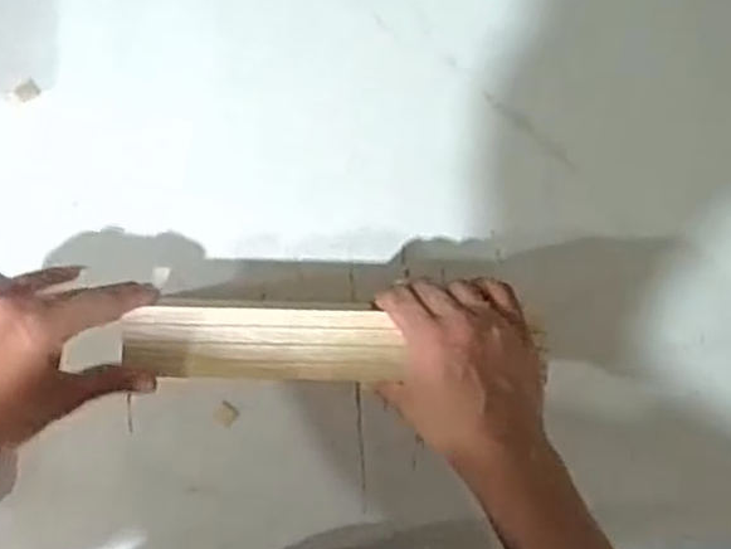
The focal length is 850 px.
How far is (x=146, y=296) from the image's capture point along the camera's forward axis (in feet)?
2.01

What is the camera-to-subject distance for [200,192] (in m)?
0.72

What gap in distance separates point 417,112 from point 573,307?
21.5cm

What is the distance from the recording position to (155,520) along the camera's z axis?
2.321 ft

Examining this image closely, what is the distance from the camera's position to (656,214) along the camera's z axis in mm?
709

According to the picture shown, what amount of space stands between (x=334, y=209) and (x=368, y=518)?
25.8 centimetres

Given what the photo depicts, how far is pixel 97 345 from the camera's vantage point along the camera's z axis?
1.905ft

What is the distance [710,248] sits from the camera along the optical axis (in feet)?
2.37

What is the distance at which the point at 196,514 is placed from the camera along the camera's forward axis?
0.71 metres

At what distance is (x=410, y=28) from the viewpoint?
0.71 meters

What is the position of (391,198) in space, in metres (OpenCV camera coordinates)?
(0.023, -0.066, 0.717)

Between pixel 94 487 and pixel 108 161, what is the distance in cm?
27.0

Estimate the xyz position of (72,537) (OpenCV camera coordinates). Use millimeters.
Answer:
(-237, 211, 707)

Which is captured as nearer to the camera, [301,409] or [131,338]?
[131,338]

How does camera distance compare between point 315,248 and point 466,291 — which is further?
point 315,248

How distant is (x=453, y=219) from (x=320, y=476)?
0.24m

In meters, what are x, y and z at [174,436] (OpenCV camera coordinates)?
(-0.157, 0.132, 0.711)

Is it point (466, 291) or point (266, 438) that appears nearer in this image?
point (466, 291)

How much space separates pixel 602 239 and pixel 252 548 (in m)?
0.39

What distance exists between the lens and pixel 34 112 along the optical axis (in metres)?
0.71

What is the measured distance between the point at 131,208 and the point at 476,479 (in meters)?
0.37
